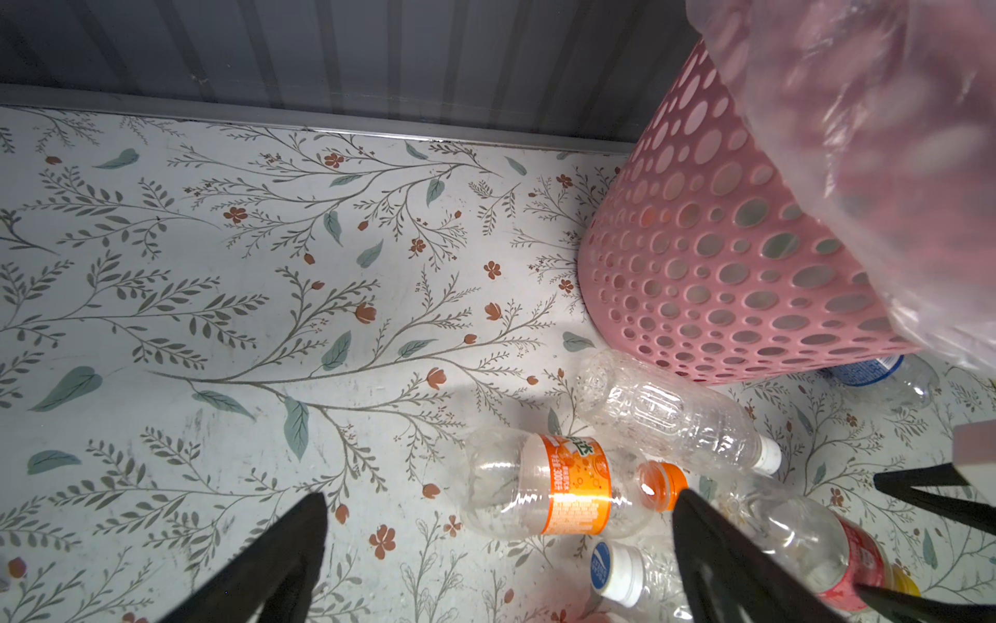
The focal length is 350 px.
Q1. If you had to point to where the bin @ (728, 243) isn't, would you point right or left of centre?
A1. Left.

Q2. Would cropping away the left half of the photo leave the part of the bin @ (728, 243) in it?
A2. Yes.

